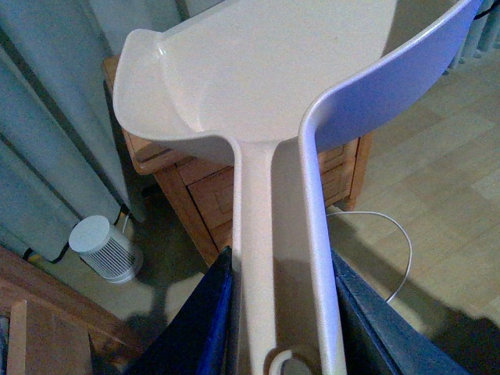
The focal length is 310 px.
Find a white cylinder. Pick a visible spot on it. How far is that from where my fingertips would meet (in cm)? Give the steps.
Where the fingertips would meet: at (276, 256), depth ≈ 10.2 cm
White cylinder: at (99, 244), depth ≈ 75.9 cm
Forward = object depth - fingertip depth = 75.9 - 10.2 = 65.7 cm
Right of the fingertips ≈ -37.5 cm
Down from the fingertips ≈ 10.9 cm
Total distance = √(forward² + right² + down²) = √(65.7² + (-37.5)² + 10.9²) = 76.4 cm
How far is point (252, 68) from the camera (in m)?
0.231
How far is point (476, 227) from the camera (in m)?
0.822
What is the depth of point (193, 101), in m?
0.247
